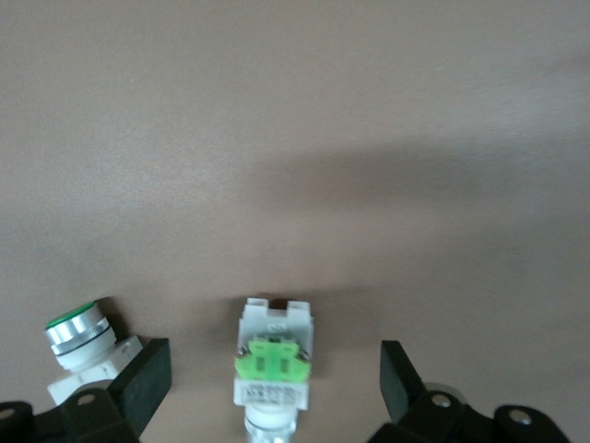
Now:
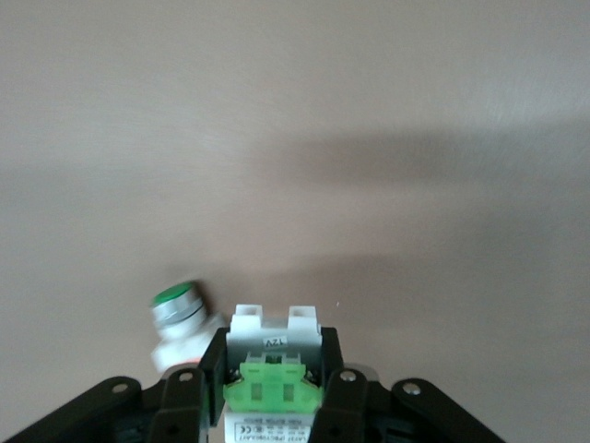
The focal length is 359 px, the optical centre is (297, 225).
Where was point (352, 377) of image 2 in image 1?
on the gripper
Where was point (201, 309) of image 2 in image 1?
[107, 332]
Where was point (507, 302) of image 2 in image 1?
[478, 291]
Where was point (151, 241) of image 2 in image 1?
[49, 254]
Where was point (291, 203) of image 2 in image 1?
[207, 194]
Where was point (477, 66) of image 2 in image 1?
[403, 15]
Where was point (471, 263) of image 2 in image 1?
[428, 248]
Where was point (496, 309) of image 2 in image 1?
[466, 301]
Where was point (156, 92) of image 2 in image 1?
[36, 78]
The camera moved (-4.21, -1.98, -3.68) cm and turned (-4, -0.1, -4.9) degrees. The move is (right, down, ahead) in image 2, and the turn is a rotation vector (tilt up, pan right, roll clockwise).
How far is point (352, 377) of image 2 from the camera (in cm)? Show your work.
In image 1: it moves with the camera, so can't triangulate
Depth by eye: about 11.6 cm
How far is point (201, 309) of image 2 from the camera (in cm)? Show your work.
In image 1: (107, 332)
Lens distortion: small
Without the rotation = (107, 332) rotated by (4, 0.1, 4.9) degrees = (104, 289)
Shift in x = 104 - 201 = -97 px
Pixels from centre = 104 - 297 = -193 px
Depth = (focal length * move right - pixels from centre * move ahead) / shift = (359 * (-4.21) - (-193) * (-3.68)) / (-97) = (-1511.39 - 710.24) / (-97) = -2221.63 / (-97) = 22.9 cm
